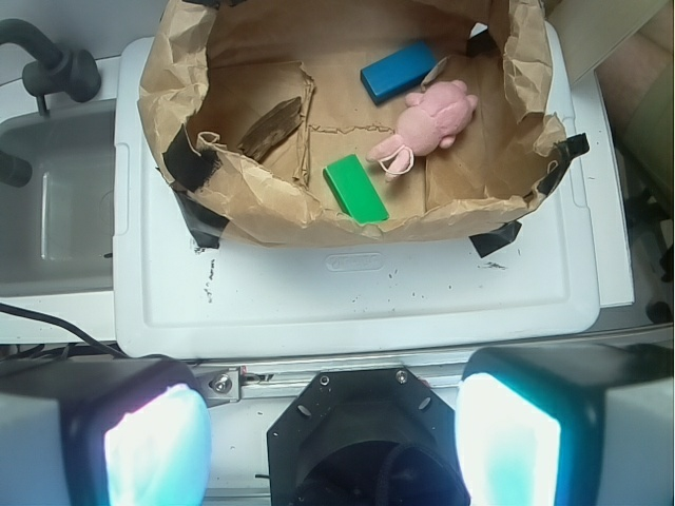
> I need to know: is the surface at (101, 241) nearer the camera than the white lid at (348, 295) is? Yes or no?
No.
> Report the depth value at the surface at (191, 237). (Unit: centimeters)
Roughly 28.7 cm.
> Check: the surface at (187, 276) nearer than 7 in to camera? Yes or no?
No.
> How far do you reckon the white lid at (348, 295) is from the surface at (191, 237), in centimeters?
Roughly 13.8 cm.
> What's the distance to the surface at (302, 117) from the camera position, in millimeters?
Roughly 293 mm.
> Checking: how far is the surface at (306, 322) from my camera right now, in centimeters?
Roughly 28.1 cm.
